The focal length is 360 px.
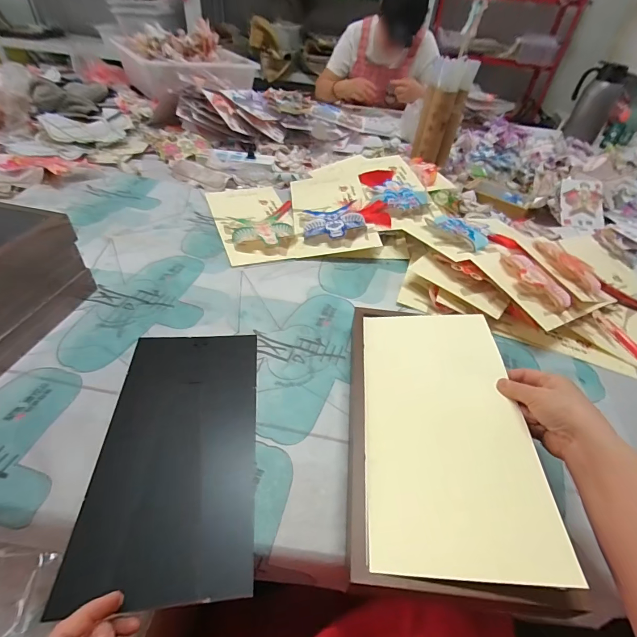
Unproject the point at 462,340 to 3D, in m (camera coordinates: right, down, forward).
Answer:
(0.196, 0.030, 0.485)

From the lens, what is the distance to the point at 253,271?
67.2 centimetres

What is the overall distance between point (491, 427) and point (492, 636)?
20.7 cm

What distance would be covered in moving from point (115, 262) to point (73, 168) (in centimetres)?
42.9

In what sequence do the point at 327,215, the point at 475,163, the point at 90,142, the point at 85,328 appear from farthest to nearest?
the point at 475,163 → the point at 90,142 → the point at 327,215 → the point at 85,328

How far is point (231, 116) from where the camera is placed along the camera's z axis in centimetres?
105.5

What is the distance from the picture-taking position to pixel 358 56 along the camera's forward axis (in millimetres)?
1673

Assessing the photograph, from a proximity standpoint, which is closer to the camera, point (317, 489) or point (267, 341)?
point (317, 489)

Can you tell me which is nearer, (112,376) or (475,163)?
(112,376)

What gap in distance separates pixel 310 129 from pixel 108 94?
30.44 inches

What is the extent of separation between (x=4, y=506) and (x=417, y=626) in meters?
0.44

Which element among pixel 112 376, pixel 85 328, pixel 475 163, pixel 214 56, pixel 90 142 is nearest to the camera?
pixel 112 376

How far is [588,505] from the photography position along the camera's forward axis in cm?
32.5

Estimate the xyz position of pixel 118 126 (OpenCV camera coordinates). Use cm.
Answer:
(-64.0, -61.4, 113.8)

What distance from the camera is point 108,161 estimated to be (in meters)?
0.99

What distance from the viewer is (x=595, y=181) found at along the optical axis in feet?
3.25

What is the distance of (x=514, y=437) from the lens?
1.238 feet

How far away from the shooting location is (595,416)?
342mm

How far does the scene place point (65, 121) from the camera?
42.67 inches

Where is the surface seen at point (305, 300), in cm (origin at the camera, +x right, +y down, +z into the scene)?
(-2.3, -3.1, 61.9)

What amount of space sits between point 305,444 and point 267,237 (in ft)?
1.43

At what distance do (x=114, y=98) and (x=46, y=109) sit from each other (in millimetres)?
249
